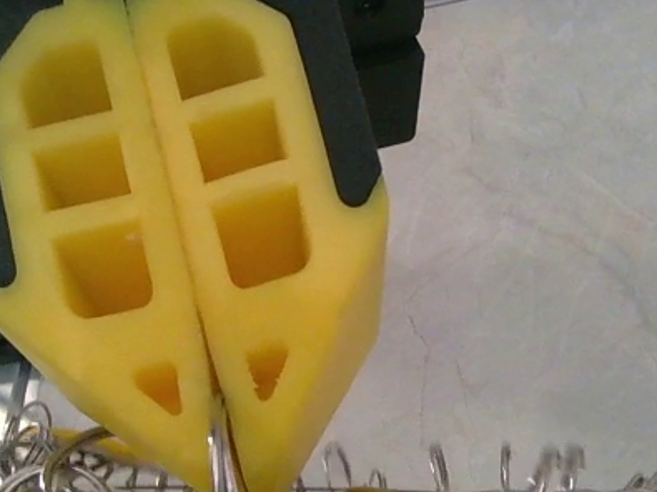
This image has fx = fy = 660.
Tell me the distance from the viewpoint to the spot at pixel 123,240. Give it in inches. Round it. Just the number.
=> 3
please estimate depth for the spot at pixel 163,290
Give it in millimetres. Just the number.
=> 73
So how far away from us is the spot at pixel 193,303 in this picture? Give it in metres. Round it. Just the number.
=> 0.07
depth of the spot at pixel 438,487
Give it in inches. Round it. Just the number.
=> 12
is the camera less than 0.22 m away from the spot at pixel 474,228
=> No
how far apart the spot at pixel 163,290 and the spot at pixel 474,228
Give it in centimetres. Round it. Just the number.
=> 38
